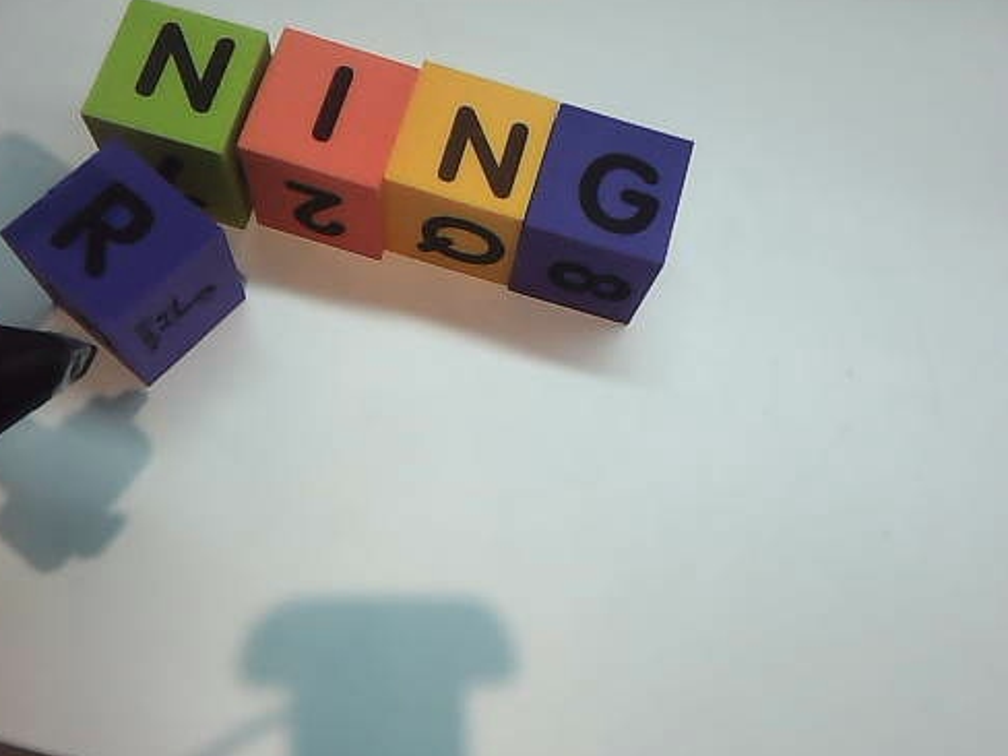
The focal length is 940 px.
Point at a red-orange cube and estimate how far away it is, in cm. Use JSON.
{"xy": [329, 108], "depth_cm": 33.0}
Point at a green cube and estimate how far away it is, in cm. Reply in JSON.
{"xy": [172, 89], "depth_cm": 32.6}
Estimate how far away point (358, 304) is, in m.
0.37
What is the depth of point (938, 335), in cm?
38.9
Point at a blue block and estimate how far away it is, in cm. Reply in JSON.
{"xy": [127, 255], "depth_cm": 30.9}
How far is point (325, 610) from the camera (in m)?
0.34
